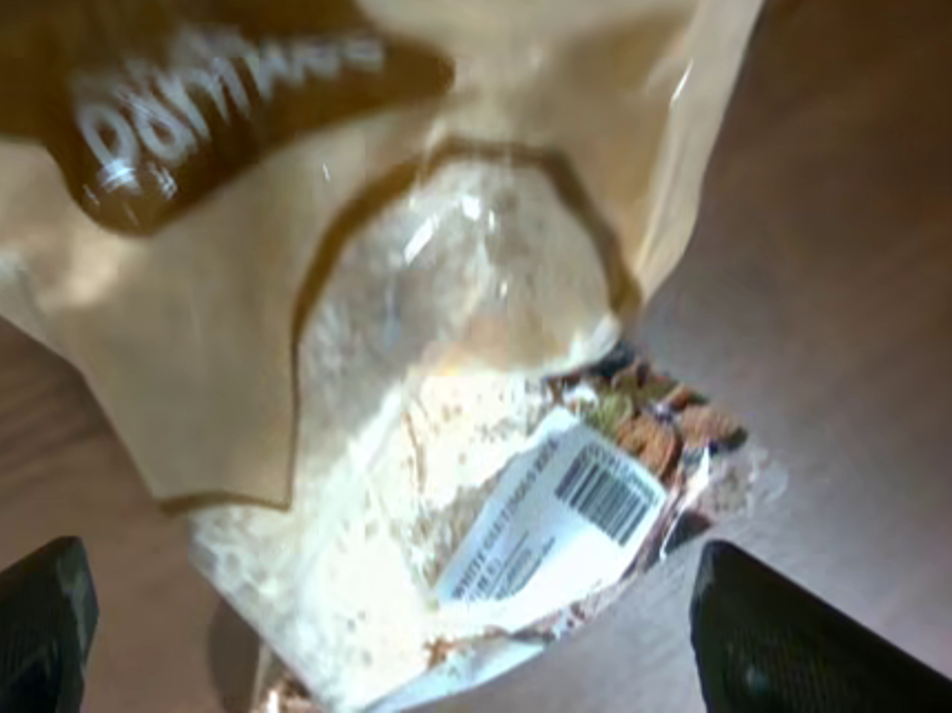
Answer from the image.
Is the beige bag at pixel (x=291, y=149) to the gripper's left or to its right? Left.
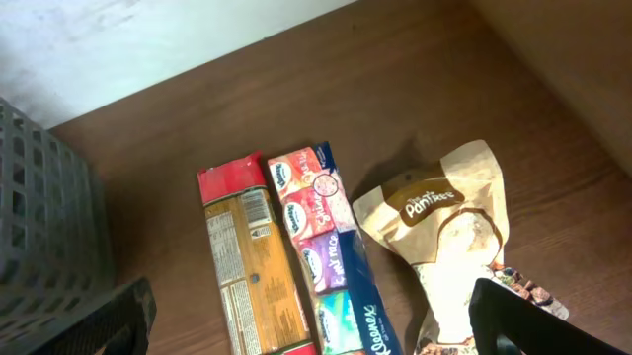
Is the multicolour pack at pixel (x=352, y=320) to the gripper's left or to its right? Right.
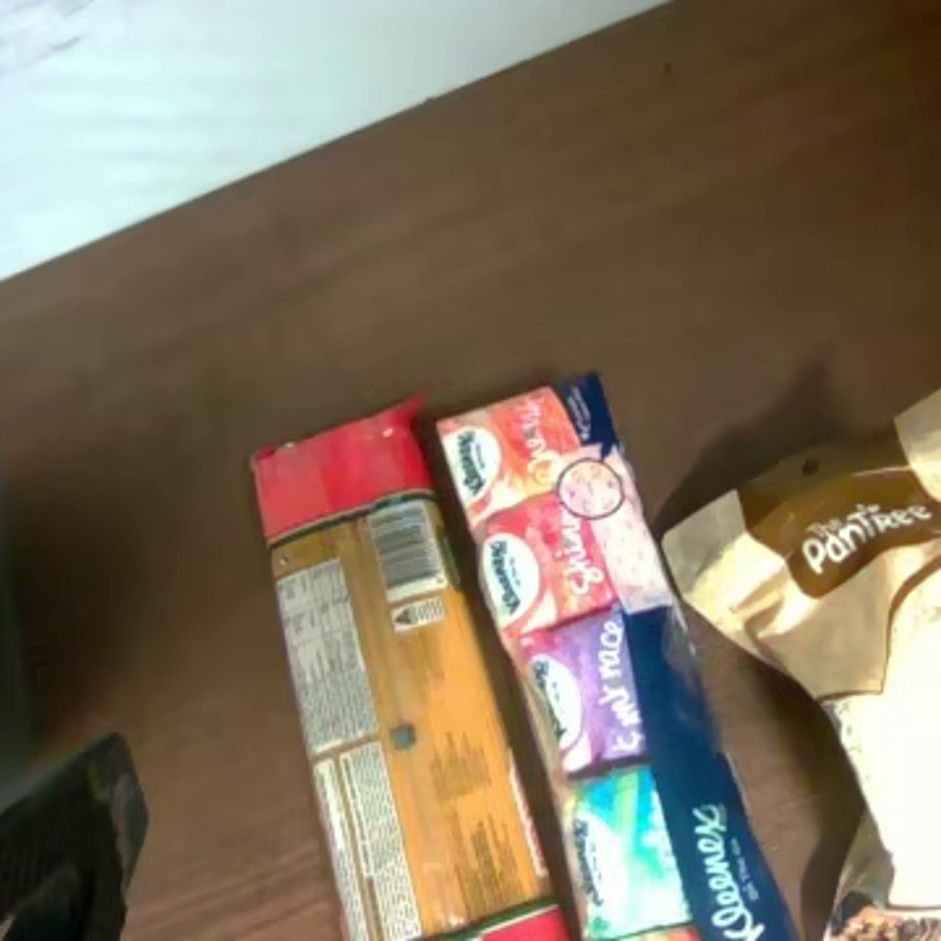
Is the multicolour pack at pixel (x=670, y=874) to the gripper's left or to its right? Right.
